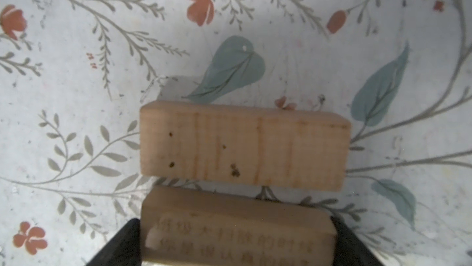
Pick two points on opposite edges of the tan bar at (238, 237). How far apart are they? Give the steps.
Actual size ≈ 7.1 cm
Edges: (140, 222), (334, 252)
Apparent size = √((334 - 140)² + (252 - 222)²) = 196 px
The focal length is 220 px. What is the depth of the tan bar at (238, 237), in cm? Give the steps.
Depth = focal length · actual size / apparent size = 220 · 7.1 / 196 = 8.0 cm
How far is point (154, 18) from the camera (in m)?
0.088
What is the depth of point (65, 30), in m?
0.090
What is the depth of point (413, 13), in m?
0.083
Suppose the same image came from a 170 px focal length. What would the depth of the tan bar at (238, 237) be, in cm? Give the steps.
Depth = focal length · actual size / apparent size = 170 · 7.1 / 196 = 6.2 cm
